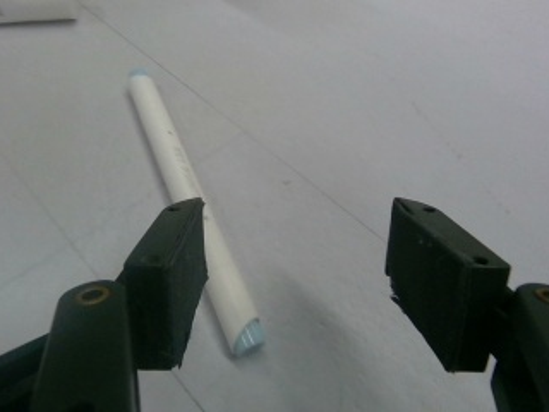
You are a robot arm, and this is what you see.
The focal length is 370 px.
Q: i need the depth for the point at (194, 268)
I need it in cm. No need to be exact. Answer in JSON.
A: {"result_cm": 9}
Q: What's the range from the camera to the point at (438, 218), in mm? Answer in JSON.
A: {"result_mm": 85}
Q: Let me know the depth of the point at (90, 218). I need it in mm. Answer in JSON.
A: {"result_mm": 147}
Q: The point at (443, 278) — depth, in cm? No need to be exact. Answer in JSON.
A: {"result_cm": 7}
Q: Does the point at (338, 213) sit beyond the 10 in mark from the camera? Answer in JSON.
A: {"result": false}
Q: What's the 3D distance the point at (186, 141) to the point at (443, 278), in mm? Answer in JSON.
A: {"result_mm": 134}
